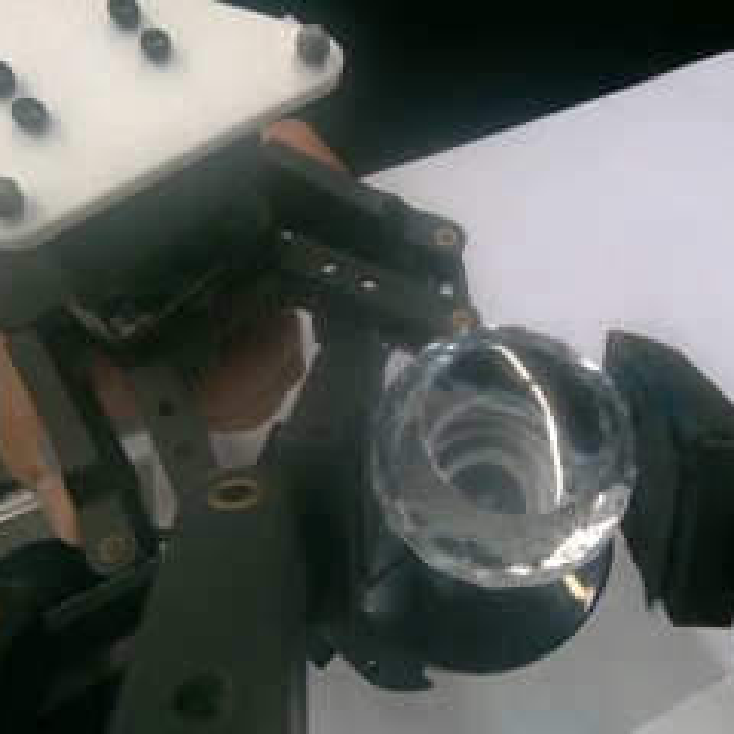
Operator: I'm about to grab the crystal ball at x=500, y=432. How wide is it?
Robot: Something like 3.2 cm.
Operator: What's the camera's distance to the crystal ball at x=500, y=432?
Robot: About 8.6 cm from the camera.
